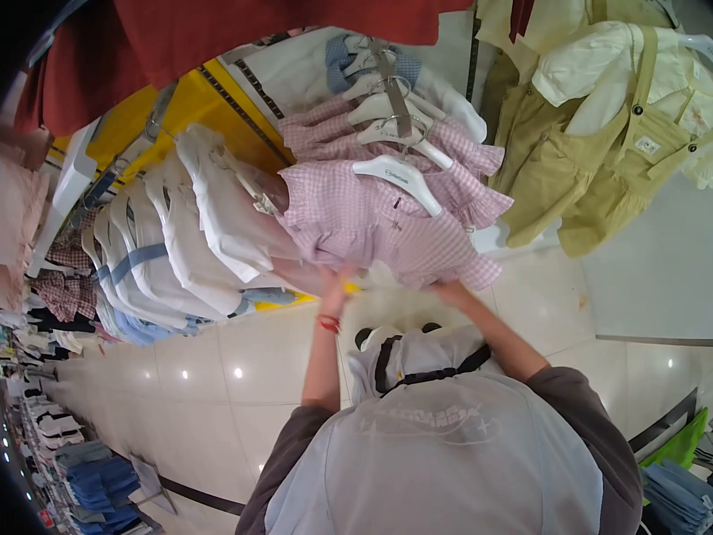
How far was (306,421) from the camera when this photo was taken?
322 millimetres

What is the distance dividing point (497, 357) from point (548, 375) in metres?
0.104

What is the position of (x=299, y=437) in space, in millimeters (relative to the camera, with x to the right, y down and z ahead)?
(-73, 202, 281)

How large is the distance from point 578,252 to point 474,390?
703mm

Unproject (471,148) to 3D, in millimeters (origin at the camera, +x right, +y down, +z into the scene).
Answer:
(183, -197, 390)

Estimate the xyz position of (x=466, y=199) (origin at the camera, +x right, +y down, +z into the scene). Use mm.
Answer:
(182, -116, 425)

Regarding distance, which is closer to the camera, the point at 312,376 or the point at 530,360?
the point at 530,360

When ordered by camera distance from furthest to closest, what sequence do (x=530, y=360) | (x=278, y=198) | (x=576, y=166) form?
(x=278, y=198), (x=576, y=166), (x=530, y=360)

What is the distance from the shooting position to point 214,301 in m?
0.491

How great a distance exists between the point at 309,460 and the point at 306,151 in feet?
1.465

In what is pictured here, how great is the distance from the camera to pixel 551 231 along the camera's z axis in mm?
1115

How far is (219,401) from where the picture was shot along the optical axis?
1.450 metres

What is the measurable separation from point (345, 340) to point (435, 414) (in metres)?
1.101

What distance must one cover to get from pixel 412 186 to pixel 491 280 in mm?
182

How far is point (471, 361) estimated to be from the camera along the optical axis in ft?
1.240

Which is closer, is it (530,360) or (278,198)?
(530,360)

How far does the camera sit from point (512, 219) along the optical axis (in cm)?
74.6

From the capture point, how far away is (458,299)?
1.444 ft

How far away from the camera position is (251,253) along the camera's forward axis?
466 millimetres

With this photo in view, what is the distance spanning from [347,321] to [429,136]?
3.355ft

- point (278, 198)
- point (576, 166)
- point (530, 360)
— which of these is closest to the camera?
point (530, 360)

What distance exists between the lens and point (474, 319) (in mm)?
419
